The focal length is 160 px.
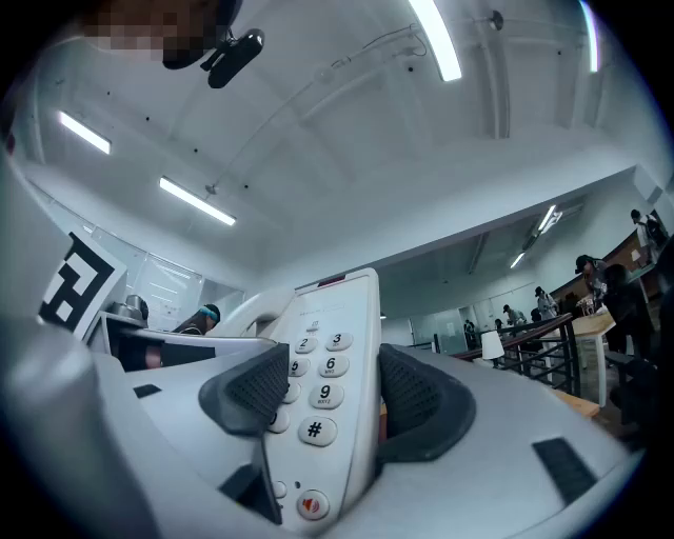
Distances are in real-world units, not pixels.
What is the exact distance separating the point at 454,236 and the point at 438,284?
229.80 inches

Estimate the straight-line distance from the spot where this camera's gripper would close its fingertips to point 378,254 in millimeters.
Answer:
1963

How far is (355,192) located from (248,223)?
2422 millimetres

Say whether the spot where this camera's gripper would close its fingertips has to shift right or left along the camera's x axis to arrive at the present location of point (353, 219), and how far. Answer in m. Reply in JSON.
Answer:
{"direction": "right", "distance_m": 0.286}

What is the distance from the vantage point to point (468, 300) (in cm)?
547.5

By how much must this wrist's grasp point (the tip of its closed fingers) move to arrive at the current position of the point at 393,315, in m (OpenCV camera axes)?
(2.650, 2.184, 6.811)

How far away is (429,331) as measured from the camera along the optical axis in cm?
619.3

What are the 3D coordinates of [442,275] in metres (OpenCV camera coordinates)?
(4.401, 0.353, 5.833)

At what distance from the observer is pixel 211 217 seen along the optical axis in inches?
108.31

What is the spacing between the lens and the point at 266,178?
248.5cm

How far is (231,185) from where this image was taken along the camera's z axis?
8.046 feet

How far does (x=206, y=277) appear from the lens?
2.641 meters

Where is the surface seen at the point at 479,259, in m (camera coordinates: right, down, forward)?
(5.123, -0.257, 4.535)

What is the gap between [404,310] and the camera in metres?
6.725

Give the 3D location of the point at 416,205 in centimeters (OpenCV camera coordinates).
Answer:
(107.9, -81.6, 192.3)

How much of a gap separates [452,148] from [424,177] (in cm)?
73.4

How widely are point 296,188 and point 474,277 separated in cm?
742.7

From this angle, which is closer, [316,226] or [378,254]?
[378,254]

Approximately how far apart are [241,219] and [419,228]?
134.55 inches

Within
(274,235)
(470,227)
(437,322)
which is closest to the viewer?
(470,227)

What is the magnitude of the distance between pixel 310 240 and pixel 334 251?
0.685 metres

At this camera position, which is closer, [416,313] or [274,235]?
[274,235]

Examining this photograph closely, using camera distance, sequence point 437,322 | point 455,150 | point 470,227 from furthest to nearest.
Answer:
1. point 437,322
2. point 455,150
3. point 470,227

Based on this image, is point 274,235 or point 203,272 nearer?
point 203,272

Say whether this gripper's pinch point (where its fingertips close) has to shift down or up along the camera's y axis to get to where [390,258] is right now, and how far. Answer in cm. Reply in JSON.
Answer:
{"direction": "up", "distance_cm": 15.6}

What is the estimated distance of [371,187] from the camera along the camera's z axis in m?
2.470

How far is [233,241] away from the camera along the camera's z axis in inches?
131.77
